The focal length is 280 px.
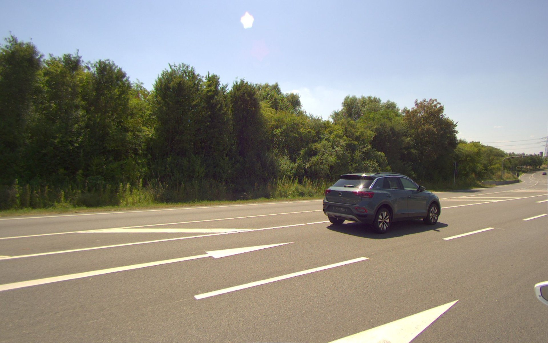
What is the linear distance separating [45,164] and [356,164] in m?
22.8

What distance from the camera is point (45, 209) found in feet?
33.8

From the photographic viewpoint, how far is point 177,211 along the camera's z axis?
10362mm

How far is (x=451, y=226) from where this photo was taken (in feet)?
26.9

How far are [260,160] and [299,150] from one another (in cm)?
372

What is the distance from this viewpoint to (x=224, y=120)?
62.1ft

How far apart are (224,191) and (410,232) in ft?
41.2

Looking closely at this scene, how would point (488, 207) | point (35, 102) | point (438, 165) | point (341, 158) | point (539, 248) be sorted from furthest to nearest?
point (438, 165) → point (341, 158) → point (35, 102) → point (488, 207) → point (539, 248)

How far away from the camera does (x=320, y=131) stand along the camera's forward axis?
26.7 metres

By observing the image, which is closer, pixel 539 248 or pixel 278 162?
pixel 539 248

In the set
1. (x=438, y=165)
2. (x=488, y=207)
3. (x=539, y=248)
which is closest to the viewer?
(x=539, y=248)

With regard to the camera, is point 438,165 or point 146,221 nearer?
point 146,221

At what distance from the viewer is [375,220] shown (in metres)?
7.34

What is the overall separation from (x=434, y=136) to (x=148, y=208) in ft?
108

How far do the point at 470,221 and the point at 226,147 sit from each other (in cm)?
1509

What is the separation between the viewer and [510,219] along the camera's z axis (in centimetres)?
961

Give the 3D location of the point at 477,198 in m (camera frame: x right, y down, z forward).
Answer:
(13.01, 1.54, 18.17)

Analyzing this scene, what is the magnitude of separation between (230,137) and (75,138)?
9225 millimetres

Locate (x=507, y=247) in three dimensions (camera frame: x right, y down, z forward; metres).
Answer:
(4.91, 1.50, 5.96)

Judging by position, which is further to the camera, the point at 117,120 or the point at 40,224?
the point at 117,120

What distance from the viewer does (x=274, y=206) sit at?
12.5 m

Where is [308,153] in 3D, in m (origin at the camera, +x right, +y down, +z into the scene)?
(2.94, -1.72, 25.21)

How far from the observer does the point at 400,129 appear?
3144cm
